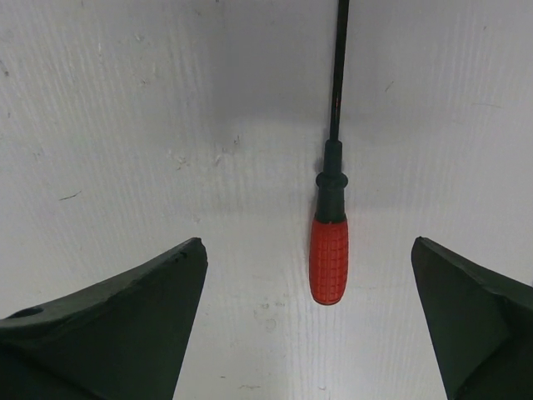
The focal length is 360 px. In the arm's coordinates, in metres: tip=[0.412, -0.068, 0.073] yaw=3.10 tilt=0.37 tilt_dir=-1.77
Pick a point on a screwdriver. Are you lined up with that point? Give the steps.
Screwdriver: at (331, 229)
Where the gripper would land: (304, 185)
Offset right in the image ≈ 0.014 m
Offset up in the image ≈ -0.018 m
Image right, in the arm's axes = (cos(yaw), sin(yaw)) = (cos(3.10), sin(3.10)) = (-0.999, 0.042)
Image up, in the arm's axes = (-sin(yaw), cos(yaw)) = (-0.042, -0.999)
Move = offset right × image right + offset up × image up = 0.014 × (-0.999, 0.042) + (-0.018) × (-0.042, -0.999) = (-0.013, 0.019) m
New position = tip + move = (0.412, -0.068) + (-0.013, 0.019) = (0.399, -0.049) m
Length of the move = √((-0.013)² + 0.019²) = 0.023 m
Lined up (within 0.02 m)? 0.023 ≥ 0.02, so no
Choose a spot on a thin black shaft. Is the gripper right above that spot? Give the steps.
Thin black shaft: at (337, 104)
Where the gripper would land: (304, 185)
Offset right in the image ≈ 0.016 m
Offset up in the image ≈ 0.044 m
Image right, in the arm's axes = (cos(yaw), sin(yaw)) = (cos(3.10), sin(3.10)) = (-0.999, 0.042)
Image up, in the arm's axes = (-sin(yaw), cos(yaw)) = (-0.042, -0.999)
Move = offset right × image right + offset up × image up = 0.016 × (-0.999, 0.042) + 0.044 × (-0.042, -0.999) = (-0.018, -0.043) m
New position = tip + move = (0.412, -0.068) + (-0.018, -0.043) = (0.394, -0.111) m
Length of the move = √((-0.018)² + (-0.043)²) = 0.047 m
Lined up (within 0.02 m)? 0.047 ≥ 0.02, so no
